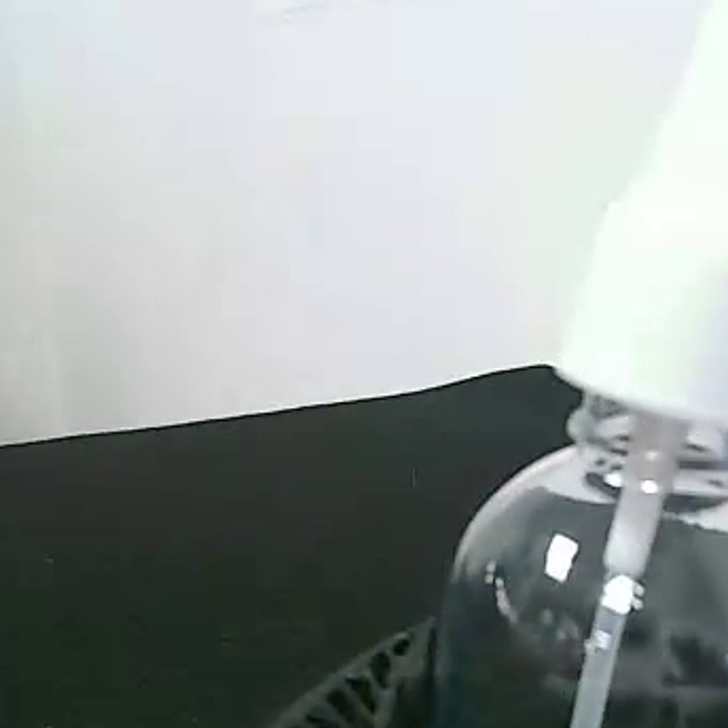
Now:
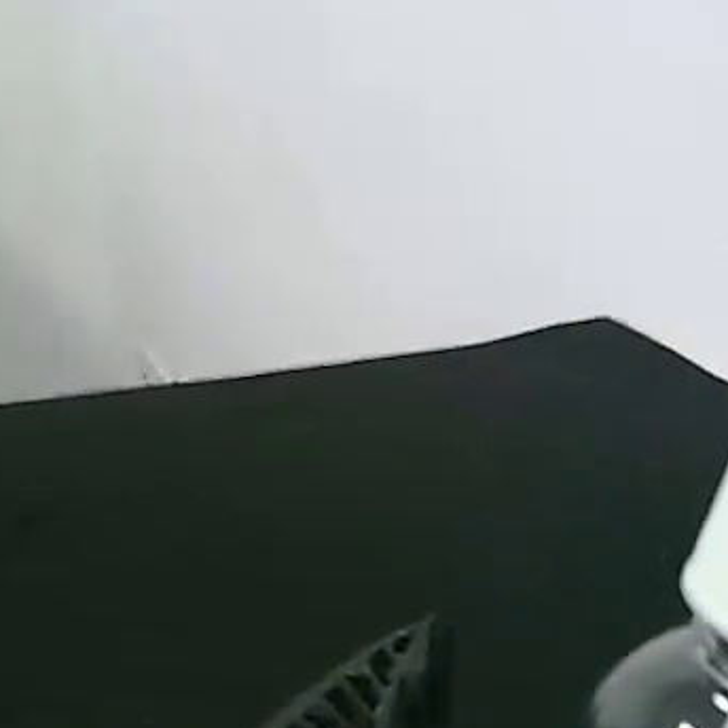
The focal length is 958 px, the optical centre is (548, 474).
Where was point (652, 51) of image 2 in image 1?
[574, 107]
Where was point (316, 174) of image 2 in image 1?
[263, 261]
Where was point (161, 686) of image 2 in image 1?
[71, 695]
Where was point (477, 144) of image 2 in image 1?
[415, 214]
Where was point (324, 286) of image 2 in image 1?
[276, 370]
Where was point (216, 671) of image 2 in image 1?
[131, 680]
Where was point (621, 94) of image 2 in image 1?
[548, 151]
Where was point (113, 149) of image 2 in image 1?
[66, 260]
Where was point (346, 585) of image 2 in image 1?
[273, 597]
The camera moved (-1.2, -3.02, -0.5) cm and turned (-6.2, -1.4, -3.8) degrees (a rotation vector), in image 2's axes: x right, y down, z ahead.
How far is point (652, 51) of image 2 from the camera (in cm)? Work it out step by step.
In image 1: (574, 107)
Lens distortion: small
With the camera's turn undone = (574, 107) rotated by (6.2, 1.4, 3.8) degrees = (628, -15)
Parallax in y = -15 - 51 = -66 px
Pixels from centre = -15 - 474 = -489 px
Depth = (focal length × move down - pixels from centre × move ahead) / parallax = (958 × (-3.02) - (-489) × (-0.5)) / (-66) = (-2893.16 - 244.5) / (-66) = -3137.66 / (-66) = 47.5 cm
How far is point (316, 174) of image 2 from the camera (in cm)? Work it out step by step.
In image 1: (263, 261)
Lens distortion: small
With the camera's turn undone = (263, 261) rotated by (6.2, 1.4, 3.8) degrees = (298, 133)
Parallax in y = 133 - 174 = -41 px
Pixels from centre = 133 - 474 = -341 px
Depth = (focal length × move down - pixels from centre × move ahead) / parallax = (958 × (-3.02) - (-341) × (-0.5)) / (-41) = (-2893.16 - 170.5) / (-41) = -3063.66 / (-41) = 74.7 cm
